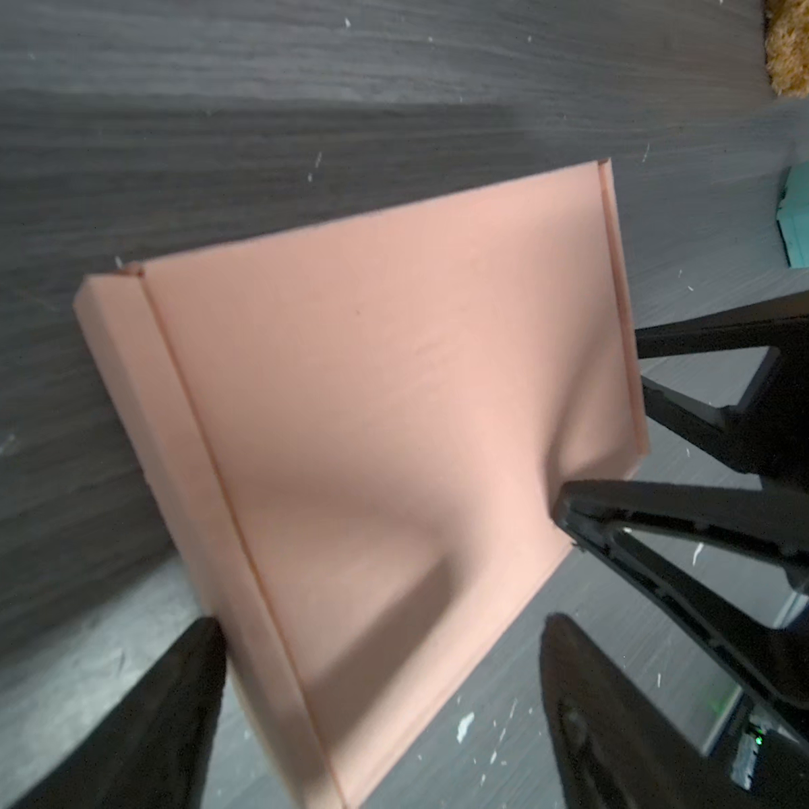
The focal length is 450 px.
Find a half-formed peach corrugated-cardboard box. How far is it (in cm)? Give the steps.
Location: (369, 377)
Edge pixels: (339, 220), (445, 700)
Size in the image = sqrt((445 - 339)^2 + (700 - 220)^2) = 492 px
Actual size ≈ 10.4 cm
Depth = focal length * actual size / size in the image = 450 * 10.4 / 492 = 9.5 cm
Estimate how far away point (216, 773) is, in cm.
12.4
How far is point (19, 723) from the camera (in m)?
0.10
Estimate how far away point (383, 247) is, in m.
0.09
